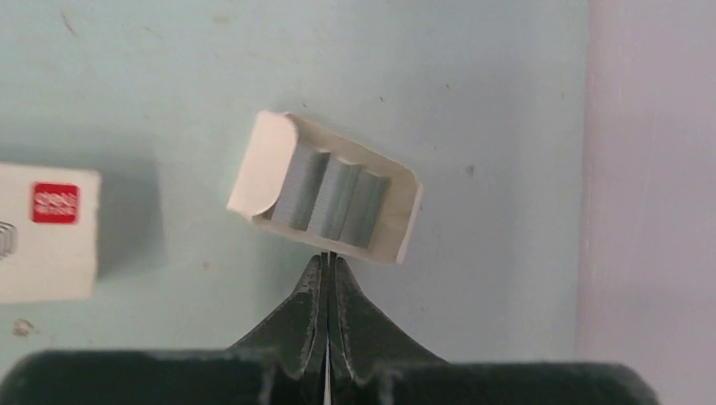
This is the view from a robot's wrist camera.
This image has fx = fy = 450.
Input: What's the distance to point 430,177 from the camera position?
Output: It's roughly 179 mm from the lens.
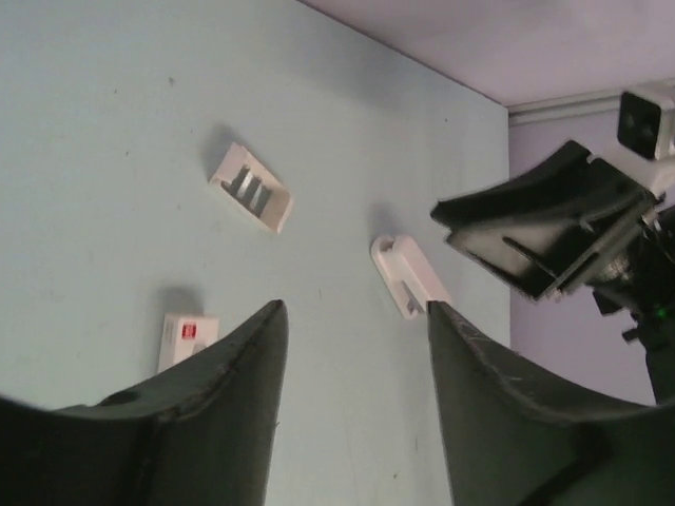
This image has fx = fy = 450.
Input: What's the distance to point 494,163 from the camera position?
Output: It's roughly 689 mm from the lens.
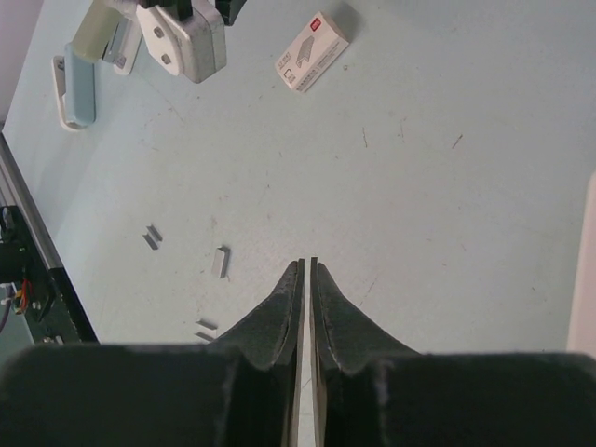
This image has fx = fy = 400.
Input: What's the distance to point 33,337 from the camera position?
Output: It's roughly 638 mm from the lens.
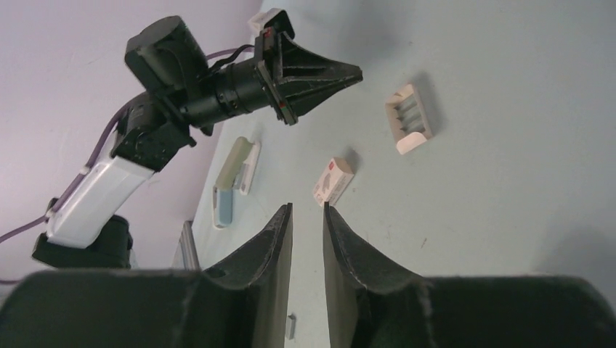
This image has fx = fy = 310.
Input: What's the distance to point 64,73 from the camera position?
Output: It's roughly 665 mm from the lens.
